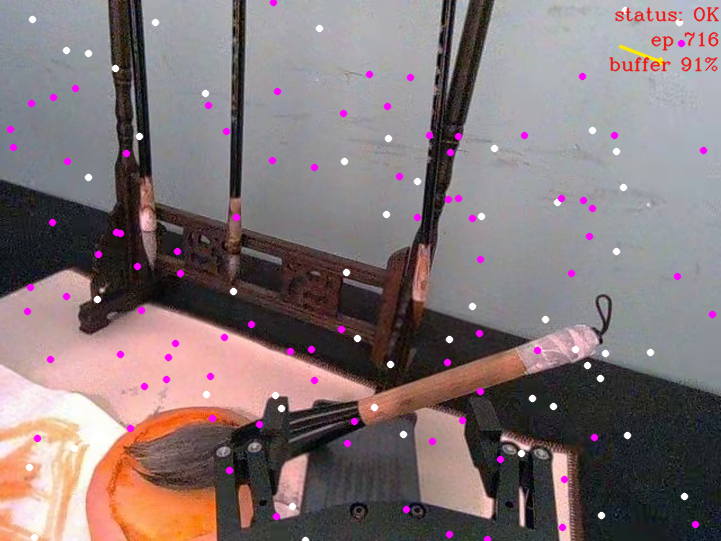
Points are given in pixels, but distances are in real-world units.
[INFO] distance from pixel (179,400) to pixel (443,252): 280 mm.
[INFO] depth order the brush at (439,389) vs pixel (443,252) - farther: Pixel (443,252).
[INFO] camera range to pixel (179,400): 320 mm.
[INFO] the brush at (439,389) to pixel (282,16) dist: 391 mm.
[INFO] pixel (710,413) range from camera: 376 mm.
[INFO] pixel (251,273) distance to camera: 514 mm.
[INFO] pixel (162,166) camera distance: 556 mm.
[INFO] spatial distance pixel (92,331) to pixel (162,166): 259 mm.
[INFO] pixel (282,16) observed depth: 429 mm.
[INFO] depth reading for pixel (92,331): 376 mm.
